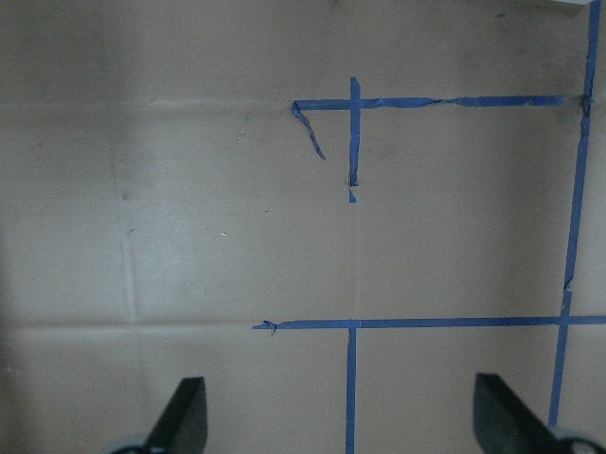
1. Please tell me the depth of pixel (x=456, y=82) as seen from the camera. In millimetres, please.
Approximately 448 millimetres
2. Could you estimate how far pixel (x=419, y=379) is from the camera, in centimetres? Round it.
Approximately 51 centimetres
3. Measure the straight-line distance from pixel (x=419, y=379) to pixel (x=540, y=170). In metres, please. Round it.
Approximately 0.27 metres
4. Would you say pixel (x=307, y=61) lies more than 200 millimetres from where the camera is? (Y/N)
Y
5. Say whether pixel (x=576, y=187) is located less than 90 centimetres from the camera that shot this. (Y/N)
Y
